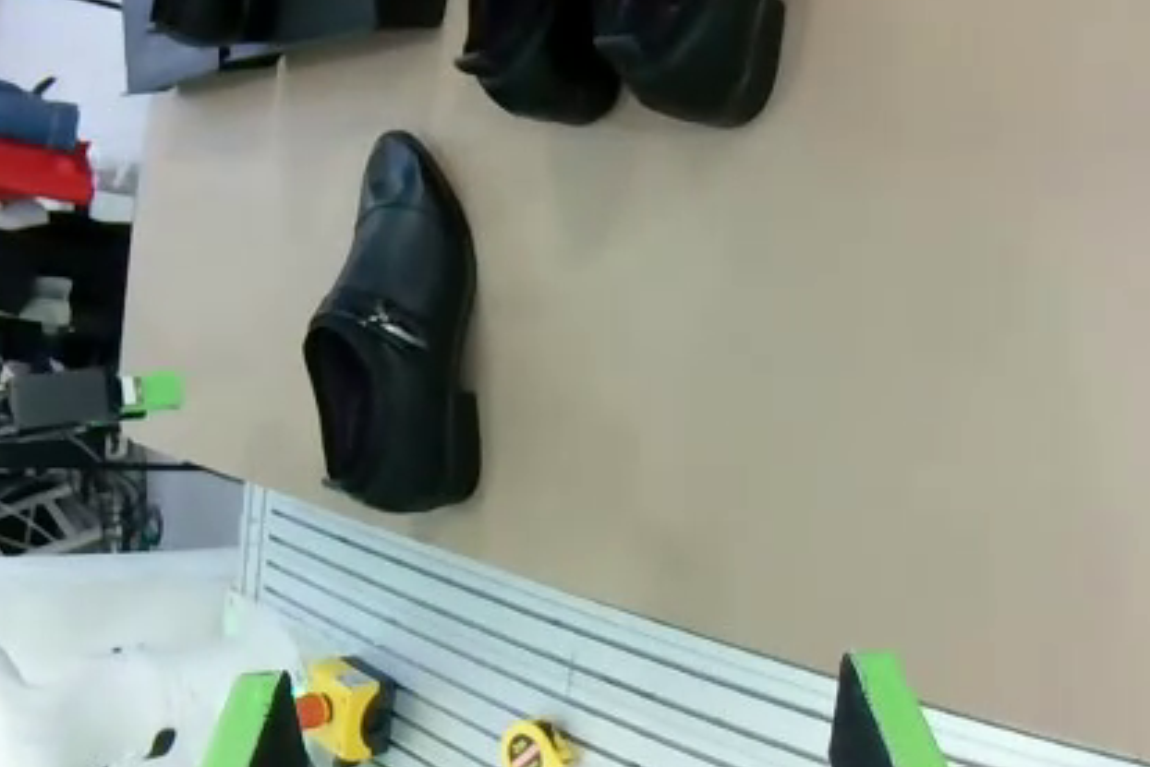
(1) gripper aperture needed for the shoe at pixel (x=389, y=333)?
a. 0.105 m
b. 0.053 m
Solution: a
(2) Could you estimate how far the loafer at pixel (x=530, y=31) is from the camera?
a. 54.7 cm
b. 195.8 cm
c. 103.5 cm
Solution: a
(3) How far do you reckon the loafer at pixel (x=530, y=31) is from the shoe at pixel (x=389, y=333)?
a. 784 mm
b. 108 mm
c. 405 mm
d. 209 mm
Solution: d
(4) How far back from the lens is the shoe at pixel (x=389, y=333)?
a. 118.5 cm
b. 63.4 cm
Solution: b
